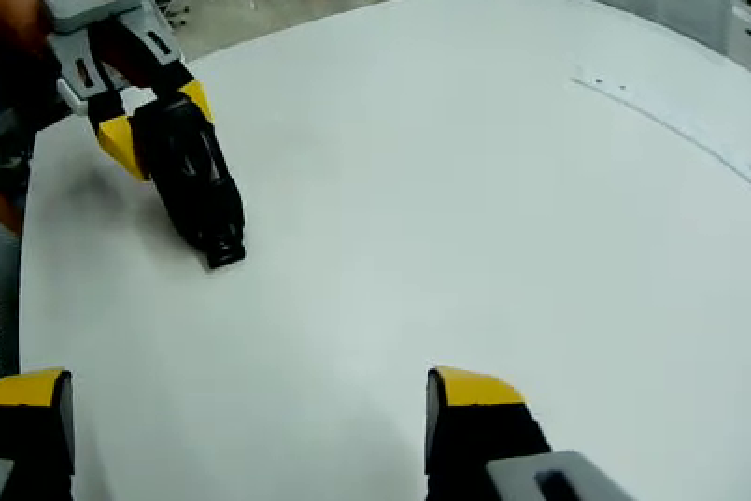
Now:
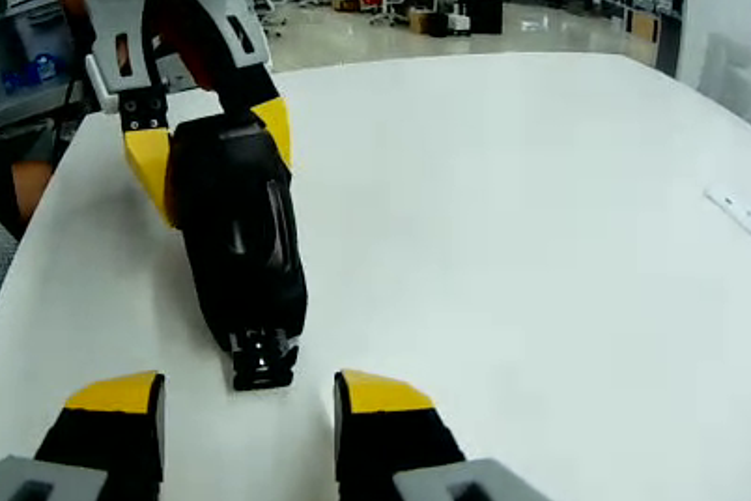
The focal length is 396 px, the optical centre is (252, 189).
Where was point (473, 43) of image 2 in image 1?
out of view
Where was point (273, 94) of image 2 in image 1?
[190, 78]
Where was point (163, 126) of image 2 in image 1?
[122, 113]
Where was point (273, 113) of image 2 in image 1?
[194, 90]
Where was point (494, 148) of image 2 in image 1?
[372, 82]
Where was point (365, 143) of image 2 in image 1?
[269, 100]
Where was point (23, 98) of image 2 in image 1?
out of view
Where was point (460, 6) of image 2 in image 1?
out of view
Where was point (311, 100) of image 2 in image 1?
[221, 77]
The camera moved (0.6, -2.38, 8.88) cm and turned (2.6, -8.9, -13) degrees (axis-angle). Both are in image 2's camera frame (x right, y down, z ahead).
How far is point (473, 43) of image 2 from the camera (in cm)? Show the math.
Match in image 1: out of view, so can't triangulate
Depth by eye: about 332.9 cm
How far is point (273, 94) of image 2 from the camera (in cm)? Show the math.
Match in image 1: (190, 78)
Lens distortion: small
Corrected for the turn = (190, 78) rotated by (-2.6, 8.9, 13) degrees = (276, 94)
Shift in x = 276 - 273 = 3 px, too small to triangulate
Depth by eye: about 20.7 cm
